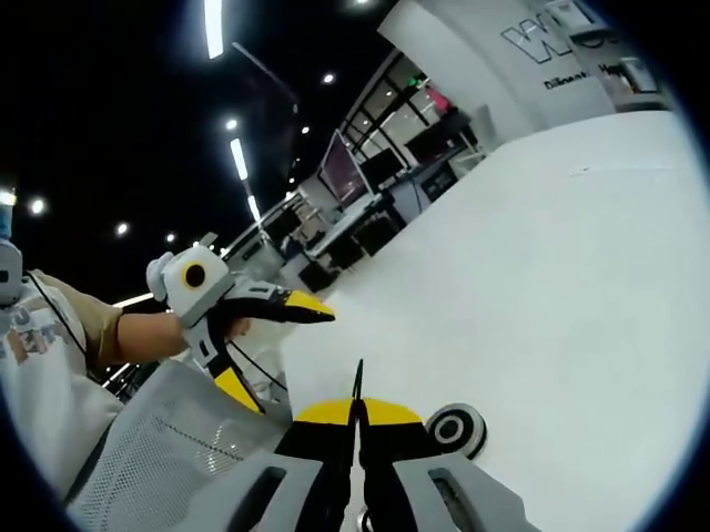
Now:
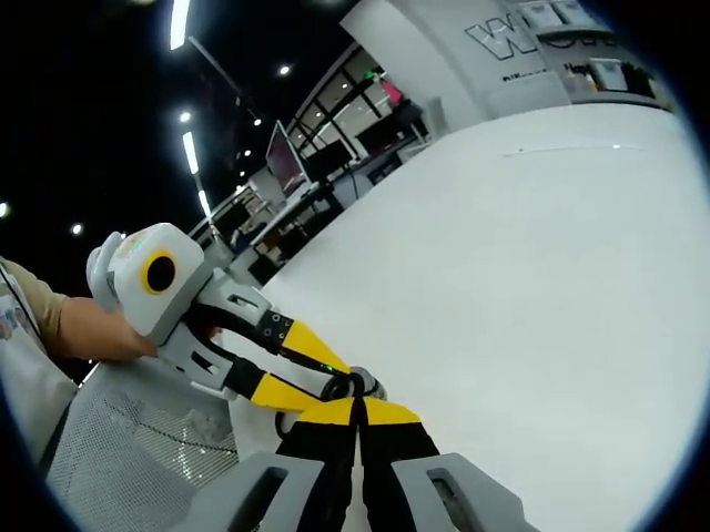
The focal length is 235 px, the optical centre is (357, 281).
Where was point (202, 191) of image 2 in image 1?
[252, 196]
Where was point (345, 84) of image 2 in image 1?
[389, 92]
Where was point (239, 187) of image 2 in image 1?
[288, 194]
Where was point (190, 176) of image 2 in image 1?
[239, 182]
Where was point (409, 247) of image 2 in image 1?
[494, 274]
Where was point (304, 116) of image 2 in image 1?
[351, 124]
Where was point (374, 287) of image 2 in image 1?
[463, 316]
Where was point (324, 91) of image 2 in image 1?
[369, 99]
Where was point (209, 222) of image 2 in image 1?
[258, 227]
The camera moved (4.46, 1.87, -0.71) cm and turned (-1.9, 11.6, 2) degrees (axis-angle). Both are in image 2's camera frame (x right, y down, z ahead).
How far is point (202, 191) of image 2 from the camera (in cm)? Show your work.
Same point in image 1: (252, 196)
Lens distortion: too large to triangulate
Depth ≈ 329.1 cm
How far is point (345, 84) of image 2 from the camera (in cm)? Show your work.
Same point in image 1: (389, 92)
Lens distortion: too large to triangulate
Depth ≈ 248.2 cm
